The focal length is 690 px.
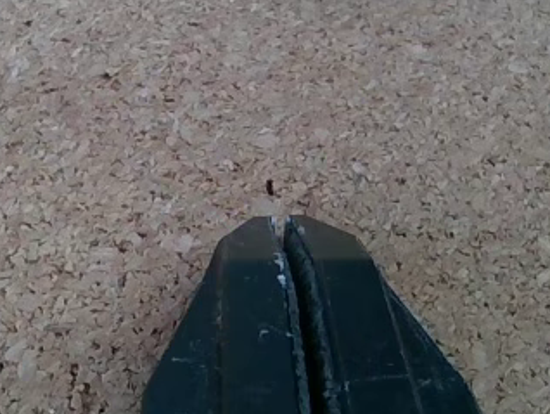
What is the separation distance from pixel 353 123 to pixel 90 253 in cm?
5.2

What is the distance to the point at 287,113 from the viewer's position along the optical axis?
124 mm

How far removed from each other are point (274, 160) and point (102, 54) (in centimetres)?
4.0

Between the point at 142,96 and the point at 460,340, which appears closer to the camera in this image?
the point at 460,340

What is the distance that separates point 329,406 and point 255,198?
0.054m

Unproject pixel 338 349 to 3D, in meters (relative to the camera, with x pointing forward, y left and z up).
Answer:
(0.069, -0.006, -0.014)

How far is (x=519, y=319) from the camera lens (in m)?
0.106

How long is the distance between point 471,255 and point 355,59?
0.045 metres

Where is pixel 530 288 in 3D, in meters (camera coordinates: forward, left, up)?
(0.109, -0.039, -0.012)

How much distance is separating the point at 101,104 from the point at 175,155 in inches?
0.70

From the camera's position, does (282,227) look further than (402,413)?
Yes

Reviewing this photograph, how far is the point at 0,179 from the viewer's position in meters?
0.111

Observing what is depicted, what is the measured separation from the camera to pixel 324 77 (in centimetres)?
13.0

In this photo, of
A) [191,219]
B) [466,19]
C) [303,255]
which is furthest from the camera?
[466,19]

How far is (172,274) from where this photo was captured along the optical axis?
0.342 ft

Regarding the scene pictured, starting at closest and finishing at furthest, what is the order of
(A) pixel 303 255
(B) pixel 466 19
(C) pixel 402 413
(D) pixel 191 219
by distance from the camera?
(C) pixel 402 413, (A) pixel 303 255, (D) pixel 191 219, (B) pixel 466 19

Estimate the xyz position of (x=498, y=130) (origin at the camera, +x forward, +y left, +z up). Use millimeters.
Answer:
(126, -40, 14)

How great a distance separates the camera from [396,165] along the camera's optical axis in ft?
0.392

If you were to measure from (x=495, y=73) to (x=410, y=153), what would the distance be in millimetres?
28

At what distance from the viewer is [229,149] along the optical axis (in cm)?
11.8

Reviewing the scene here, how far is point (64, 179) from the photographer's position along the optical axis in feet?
0.367

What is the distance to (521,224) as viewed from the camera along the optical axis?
0.115m

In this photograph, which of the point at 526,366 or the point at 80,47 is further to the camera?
the point at 80,47
